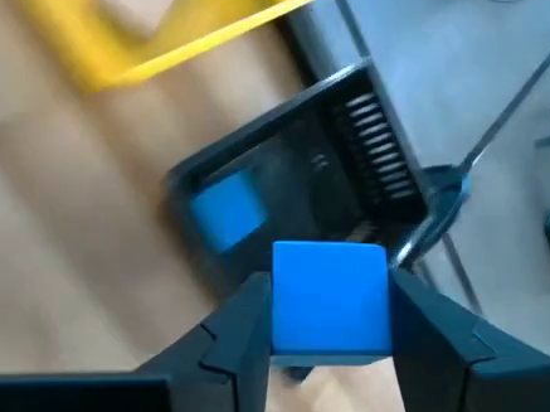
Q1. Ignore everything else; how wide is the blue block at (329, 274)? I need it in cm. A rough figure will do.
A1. About 3 cm

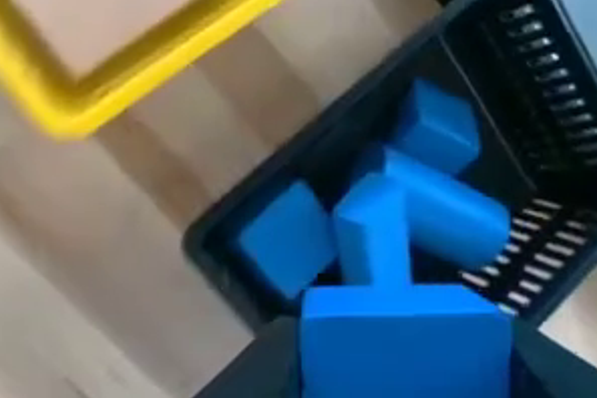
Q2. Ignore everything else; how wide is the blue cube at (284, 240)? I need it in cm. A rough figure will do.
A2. About 3 cm

